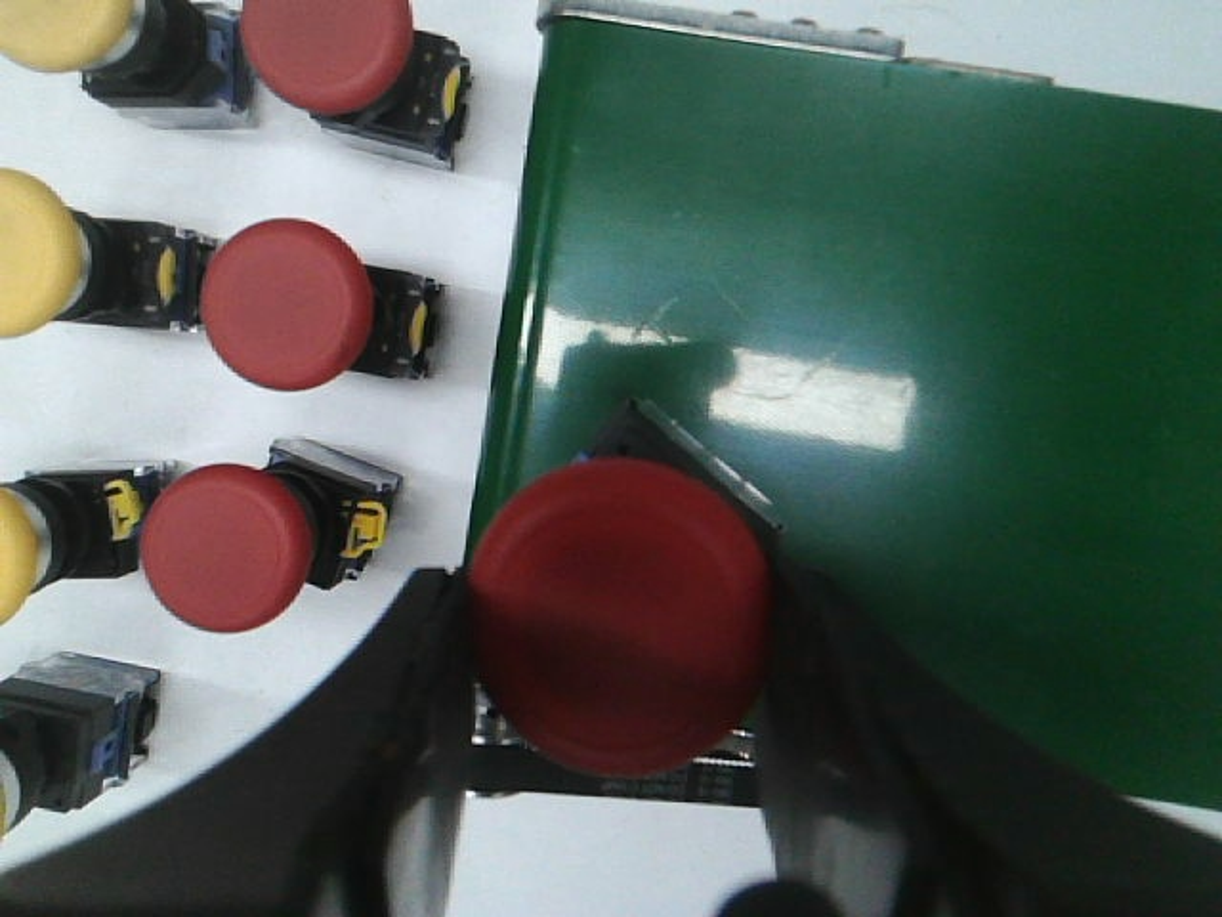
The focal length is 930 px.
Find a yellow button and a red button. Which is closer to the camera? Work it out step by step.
Yellow button: pixel (41, 237), depth ≈ 21.1 cm
Red button: pixel (621, 591), depth ≈ 11.5 cm
Compare the depths: 11.5 < 21.1
Answer: red button
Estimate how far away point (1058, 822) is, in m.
0.067
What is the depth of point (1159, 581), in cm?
20.5
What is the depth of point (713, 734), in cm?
11.7
